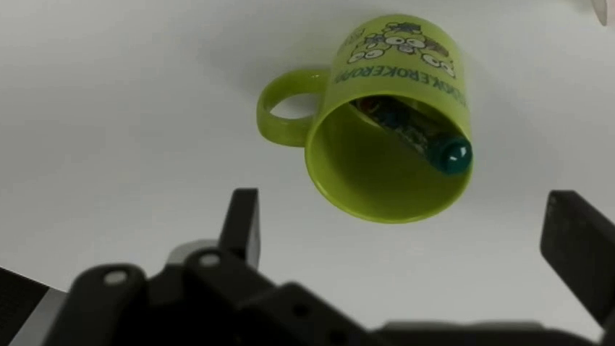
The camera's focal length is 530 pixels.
The surface at x=66, y=142 or the dark greenish marker at x=417, y=132, farther from camera? -> Ranking the surface at x=66, y=142 and the dark greenish marker at x=417, y=132 by depth, the farther comes out as the surface at x=66, y=142.
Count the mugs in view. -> One mug.
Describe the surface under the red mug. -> The mug is green, on a whitish surface.
Given the surface at x=14, y=145 and the surface at x=609, y=279, return the one farther from the camera. -> Seen from the camera, of the surface at x=14, y=145 and the surface at x=609, y=279 the further one is the surface at x=14, y=145.
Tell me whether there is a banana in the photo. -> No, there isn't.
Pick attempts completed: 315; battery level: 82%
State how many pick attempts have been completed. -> 315 pick attempts have been completed.
